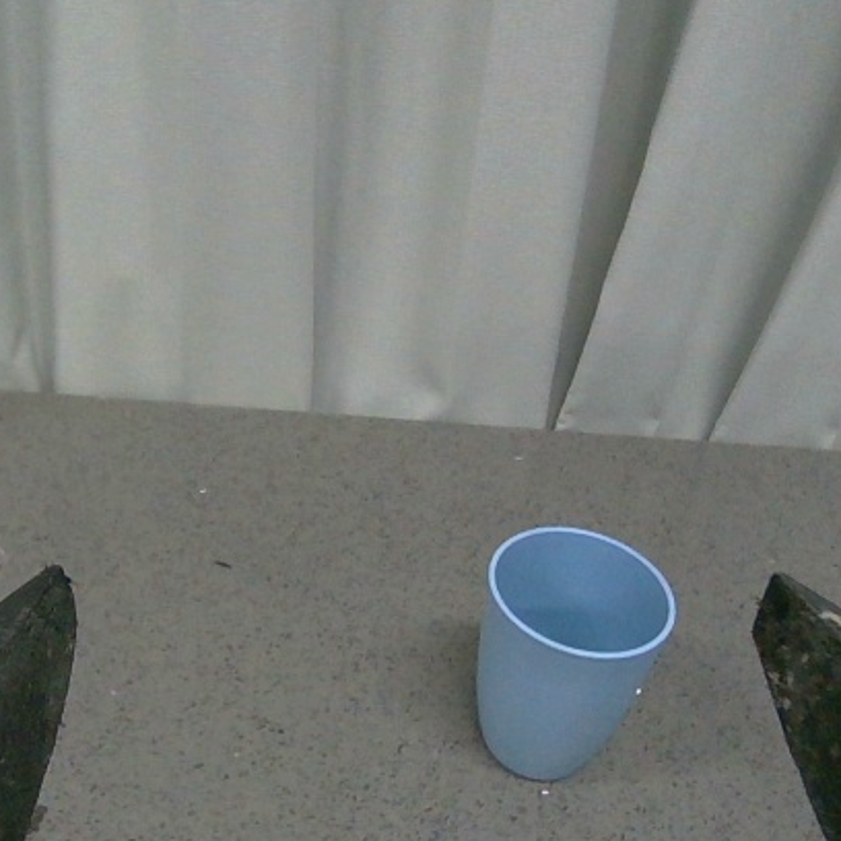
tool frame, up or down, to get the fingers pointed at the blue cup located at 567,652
down
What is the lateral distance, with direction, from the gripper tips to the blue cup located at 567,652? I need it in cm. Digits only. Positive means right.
+8.1
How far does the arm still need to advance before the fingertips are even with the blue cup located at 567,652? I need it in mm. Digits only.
160
